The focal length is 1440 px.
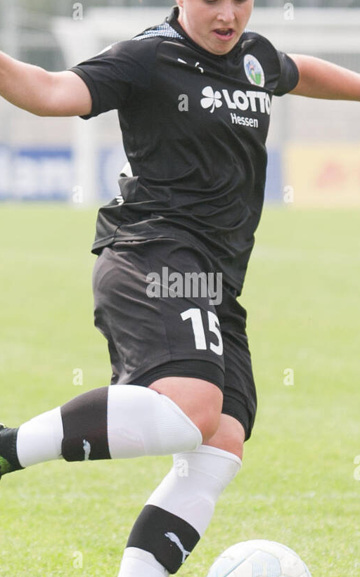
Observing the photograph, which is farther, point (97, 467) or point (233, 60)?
point (97, 467)

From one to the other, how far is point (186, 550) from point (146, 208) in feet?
3.35

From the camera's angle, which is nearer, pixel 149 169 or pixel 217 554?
pixel 149 169

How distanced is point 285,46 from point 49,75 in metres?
31.0

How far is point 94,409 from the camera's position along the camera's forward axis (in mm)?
3954

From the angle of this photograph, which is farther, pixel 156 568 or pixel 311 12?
pixel 311 12

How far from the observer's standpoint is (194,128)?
417 cm

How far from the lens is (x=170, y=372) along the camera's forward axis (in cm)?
398

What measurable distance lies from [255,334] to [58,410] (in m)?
7.90

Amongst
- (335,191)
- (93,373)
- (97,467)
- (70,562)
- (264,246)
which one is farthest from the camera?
(335,191)

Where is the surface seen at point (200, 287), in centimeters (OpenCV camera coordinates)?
(6, 0, 416)

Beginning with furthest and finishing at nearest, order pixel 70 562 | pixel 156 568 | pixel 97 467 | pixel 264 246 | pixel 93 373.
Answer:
pixel 264 246, pixel 93 373, pixel 97 467, pixel 70 562, pixel 156 568

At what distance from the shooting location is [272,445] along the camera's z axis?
749cm

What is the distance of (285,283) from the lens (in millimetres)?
15853

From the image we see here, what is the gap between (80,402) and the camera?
3.99 metres

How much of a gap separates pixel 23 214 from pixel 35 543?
2365cm

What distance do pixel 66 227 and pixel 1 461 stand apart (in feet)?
68.1

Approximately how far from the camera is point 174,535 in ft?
13.9

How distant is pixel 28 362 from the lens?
398 inches

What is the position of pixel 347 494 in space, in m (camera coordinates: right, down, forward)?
(0.74, 0.91, 6.35)

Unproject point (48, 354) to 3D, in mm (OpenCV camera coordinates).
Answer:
(-968, 485, 10557)

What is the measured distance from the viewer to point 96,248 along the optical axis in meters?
4.34

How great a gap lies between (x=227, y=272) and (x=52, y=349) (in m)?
6.65
